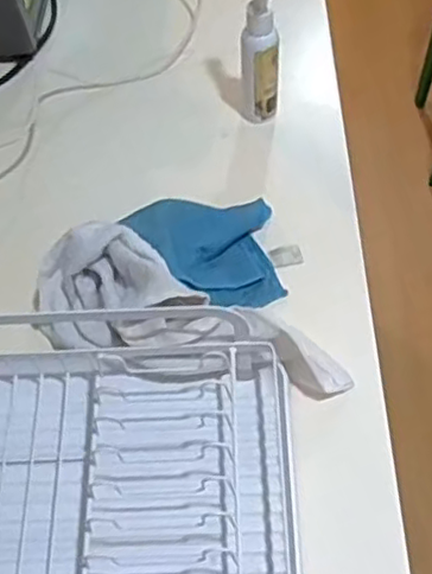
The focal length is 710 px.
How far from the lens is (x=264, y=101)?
77.7 cm

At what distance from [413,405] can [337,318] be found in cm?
88.3

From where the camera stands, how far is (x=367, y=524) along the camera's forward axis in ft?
1.774

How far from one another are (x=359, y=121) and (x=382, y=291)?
1.776 ft

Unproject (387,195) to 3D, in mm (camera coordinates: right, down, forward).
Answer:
(396, -206, 1683)

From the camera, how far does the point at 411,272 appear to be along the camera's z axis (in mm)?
1580

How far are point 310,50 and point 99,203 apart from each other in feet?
0.996

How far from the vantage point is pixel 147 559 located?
1.678 feet

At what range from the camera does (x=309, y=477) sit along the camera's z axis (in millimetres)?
568

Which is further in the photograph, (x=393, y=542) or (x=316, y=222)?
(x=316, y=222)

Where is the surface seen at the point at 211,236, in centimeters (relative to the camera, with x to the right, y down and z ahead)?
(-0.3, -4.5, 67.6)

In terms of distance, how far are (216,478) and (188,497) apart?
2.8 centimetres

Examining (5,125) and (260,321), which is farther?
(5,125)

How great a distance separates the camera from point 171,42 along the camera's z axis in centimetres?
89.1

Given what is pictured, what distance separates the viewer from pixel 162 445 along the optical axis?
56.7 cm

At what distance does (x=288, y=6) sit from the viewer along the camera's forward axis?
92.6 centimetres

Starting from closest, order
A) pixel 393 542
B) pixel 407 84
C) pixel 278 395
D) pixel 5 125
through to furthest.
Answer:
pixel 393 542 < pixel 278 395 < pixel 5 125 < pixel 407 84

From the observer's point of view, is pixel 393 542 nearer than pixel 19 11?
Yes

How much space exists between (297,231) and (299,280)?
0.189ft

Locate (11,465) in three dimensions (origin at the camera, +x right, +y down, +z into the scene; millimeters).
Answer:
(-171, 149, 582)

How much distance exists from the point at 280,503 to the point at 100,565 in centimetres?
14.8

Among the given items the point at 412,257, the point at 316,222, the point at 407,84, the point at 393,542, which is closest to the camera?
the point at 393,542

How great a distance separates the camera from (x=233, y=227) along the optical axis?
689 millimetres
